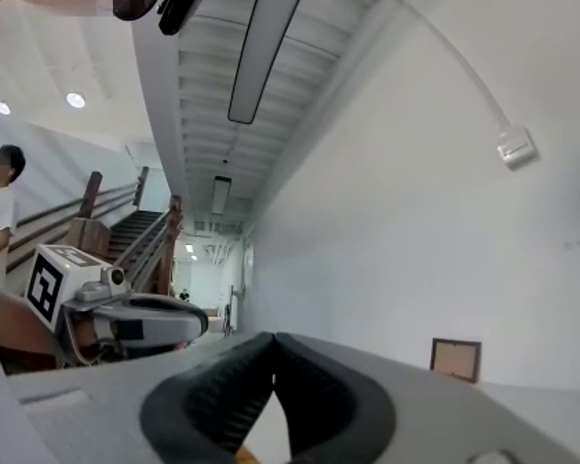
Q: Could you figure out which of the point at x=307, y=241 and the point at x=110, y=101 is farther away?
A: The point at x=110, y=101.
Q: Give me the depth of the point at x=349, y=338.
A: 3.2 feet.
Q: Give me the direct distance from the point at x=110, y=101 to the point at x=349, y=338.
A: 13.6 feet.
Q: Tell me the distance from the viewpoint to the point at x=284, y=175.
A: 7.6 feet.
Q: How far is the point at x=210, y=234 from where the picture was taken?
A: 13.9 feet.
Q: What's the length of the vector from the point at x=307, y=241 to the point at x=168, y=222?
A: 7.7 feet.
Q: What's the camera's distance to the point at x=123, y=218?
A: 12.6 feet.
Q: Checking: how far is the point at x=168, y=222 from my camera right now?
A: 9.3 feet.
